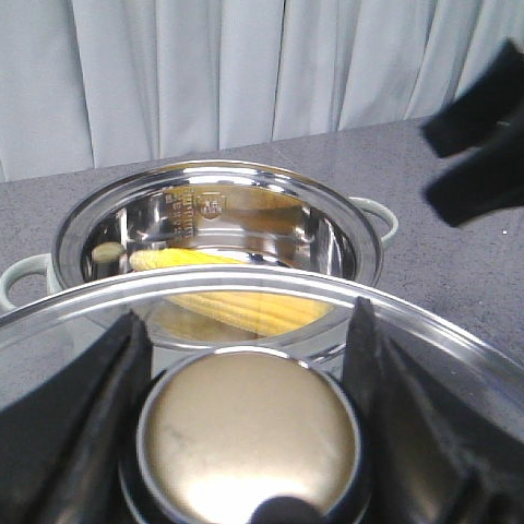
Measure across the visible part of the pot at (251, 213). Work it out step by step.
Actual size ≈ 26.7 cm
Edge pixels: (55, 238), (394, 216)
Size in pixels = √((394 − 55)² + (238 − 216)²) = 340 px
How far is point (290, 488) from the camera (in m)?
0.08
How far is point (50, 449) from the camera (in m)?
0.07
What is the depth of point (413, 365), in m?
0.09
